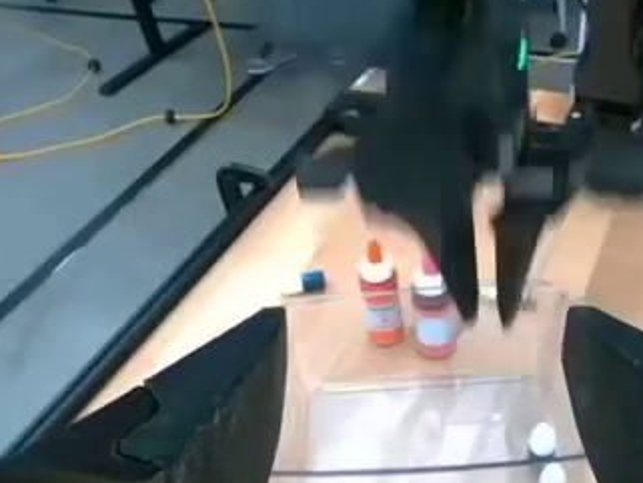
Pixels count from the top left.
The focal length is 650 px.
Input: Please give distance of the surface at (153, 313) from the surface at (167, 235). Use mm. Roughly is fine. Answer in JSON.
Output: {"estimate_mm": 1601}
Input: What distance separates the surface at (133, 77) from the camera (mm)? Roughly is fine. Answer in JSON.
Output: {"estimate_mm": 3231}
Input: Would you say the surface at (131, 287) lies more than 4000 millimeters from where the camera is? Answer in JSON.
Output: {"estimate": false}
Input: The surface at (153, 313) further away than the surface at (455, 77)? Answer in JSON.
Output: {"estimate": true}
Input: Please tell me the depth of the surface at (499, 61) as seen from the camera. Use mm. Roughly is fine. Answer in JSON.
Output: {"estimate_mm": 247}
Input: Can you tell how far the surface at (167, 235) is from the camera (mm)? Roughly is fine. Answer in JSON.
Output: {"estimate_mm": 2238}
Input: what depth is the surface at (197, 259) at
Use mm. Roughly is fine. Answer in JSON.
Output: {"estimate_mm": 734}
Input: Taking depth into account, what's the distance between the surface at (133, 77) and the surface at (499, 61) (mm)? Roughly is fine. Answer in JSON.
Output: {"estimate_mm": 3232}
